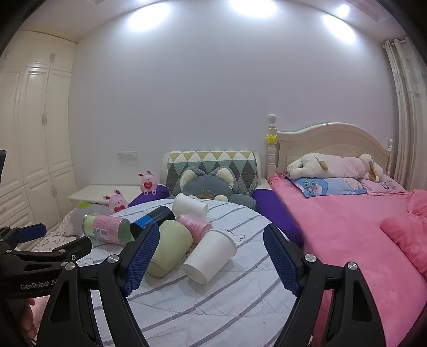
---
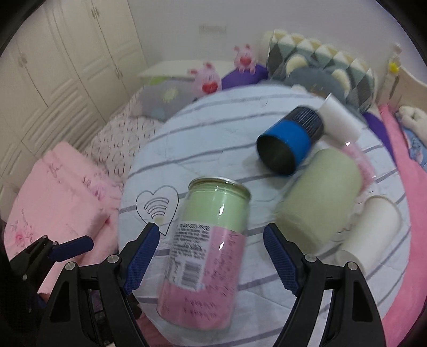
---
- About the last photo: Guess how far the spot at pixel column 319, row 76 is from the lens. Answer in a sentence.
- It's 525 millimetres away.
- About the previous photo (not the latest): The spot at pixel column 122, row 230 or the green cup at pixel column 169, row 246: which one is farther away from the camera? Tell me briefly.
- Probably the spot at pixel column 122, row 230.
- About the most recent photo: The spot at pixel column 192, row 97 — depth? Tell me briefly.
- 828 millimetres from the camera.
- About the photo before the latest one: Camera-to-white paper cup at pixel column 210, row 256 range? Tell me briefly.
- Roughly 248 millimetres from the viewpoint.
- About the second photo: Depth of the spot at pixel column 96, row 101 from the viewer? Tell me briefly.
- Looks like 1182 millimetres.
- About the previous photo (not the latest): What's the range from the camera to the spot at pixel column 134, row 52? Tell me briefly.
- About 1051 millimetres.
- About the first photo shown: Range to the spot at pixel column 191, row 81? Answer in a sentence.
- The camera is 1124 millimetres from the spot at pixel column 191, row 81.
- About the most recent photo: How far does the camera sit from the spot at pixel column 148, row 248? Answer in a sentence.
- The depth is 95 millimetres.
